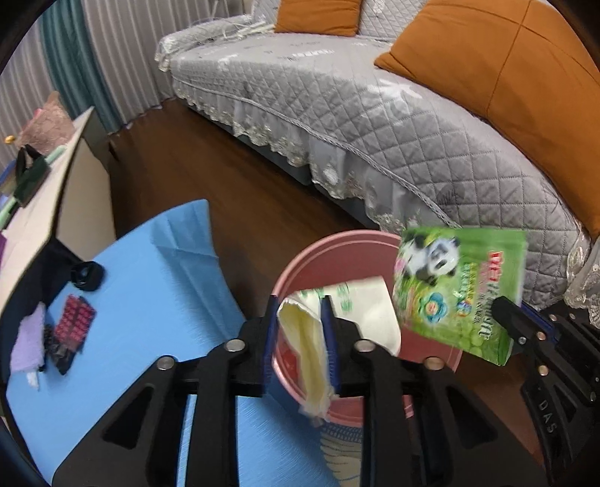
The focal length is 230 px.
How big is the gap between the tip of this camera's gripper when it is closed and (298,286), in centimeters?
17.1

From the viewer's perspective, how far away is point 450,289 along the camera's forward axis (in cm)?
15.1

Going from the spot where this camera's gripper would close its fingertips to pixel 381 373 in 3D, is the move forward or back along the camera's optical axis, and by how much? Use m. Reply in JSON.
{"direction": "back", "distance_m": 0.069}

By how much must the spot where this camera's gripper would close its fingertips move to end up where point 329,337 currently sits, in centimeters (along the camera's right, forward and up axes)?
(1.2, -4.4, -0.2)

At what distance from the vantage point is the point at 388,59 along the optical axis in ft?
1.02

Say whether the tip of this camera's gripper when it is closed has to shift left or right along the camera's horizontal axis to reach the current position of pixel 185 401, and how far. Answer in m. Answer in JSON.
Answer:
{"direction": "left", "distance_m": 0.039}

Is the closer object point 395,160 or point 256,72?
point 395,160

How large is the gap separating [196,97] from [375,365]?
1.23m

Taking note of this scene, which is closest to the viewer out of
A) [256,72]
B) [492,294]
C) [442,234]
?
[492,294]

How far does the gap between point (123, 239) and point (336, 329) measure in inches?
13.86

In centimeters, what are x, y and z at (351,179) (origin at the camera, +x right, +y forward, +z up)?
(10.9, 47.0, 14.0)

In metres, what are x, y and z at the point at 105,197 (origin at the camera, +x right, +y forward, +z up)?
(-0.601, 0.507, 0.145)

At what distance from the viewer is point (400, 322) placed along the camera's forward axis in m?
0.20

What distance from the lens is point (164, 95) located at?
1.43 metres

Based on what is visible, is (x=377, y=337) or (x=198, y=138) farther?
(x=198, y=138)

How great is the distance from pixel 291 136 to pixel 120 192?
90.3 centimetres

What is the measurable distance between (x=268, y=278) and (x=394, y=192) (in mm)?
371

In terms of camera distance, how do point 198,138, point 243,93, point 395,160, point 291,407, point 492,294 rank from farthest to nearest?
1. point 198,138
2. point 243,93
3. point 395,160
4. point 291,407
5. point 492,294

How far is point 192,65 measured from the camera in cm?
69.5

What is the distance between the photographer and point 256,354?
0.08 m

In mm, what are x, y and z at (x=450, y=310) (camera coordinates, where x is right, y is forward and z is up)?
(117, 147, -52)

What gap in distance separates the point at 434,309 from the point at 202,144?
44.26 inches

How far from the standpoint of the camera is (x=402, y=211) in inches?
15.51

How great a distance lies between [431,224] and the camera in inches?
14.00

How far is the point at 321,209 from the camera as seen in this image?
0.69 meters

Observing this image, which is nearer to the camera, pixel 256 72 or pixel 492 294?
pixel 492 294

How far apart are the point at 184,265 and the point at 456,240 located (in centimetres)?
32.6
